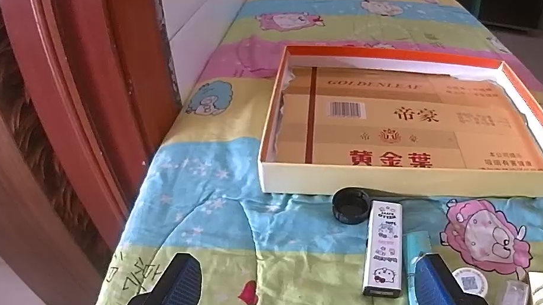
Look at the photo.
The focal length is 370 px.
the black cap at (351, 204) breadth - 31 mm
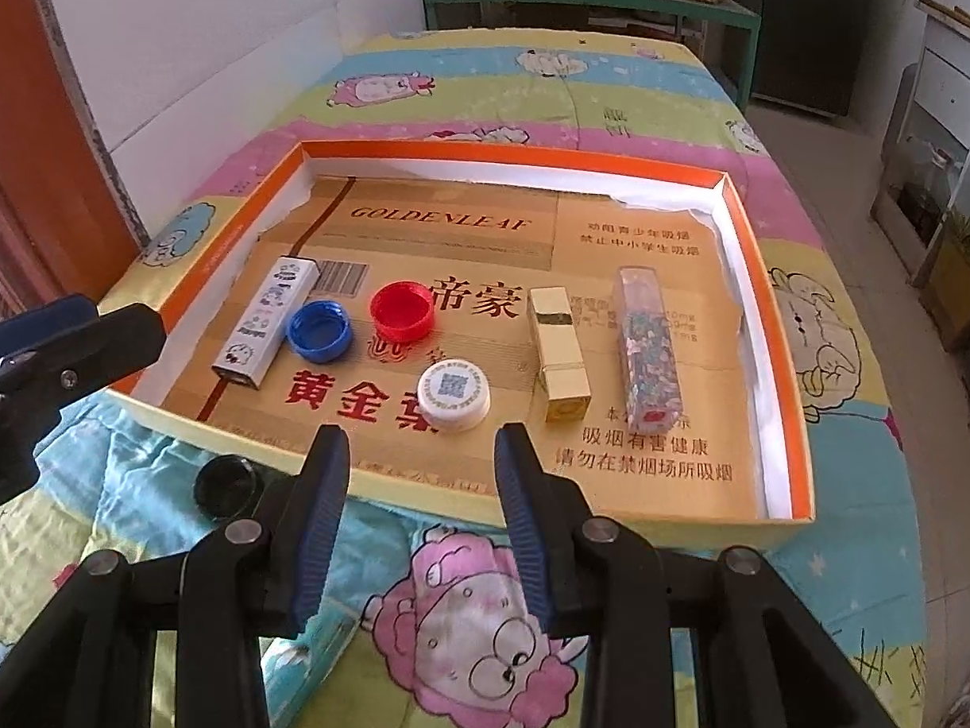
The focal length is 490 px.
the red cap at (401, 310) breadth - 30 mm
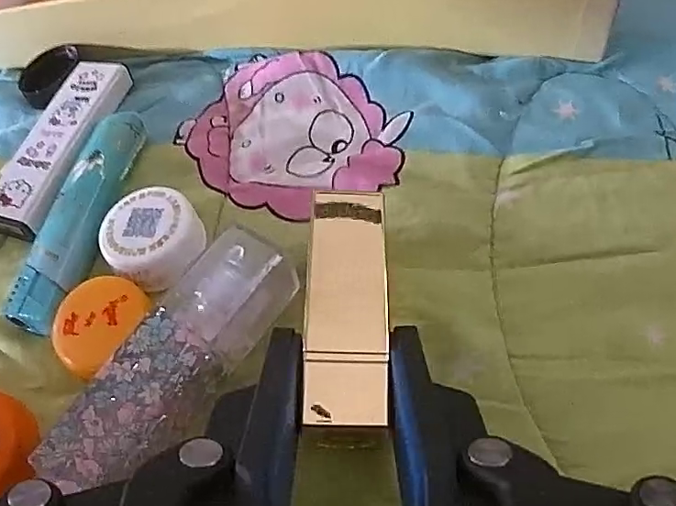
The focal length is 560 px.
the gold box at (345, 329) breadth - 17 mm
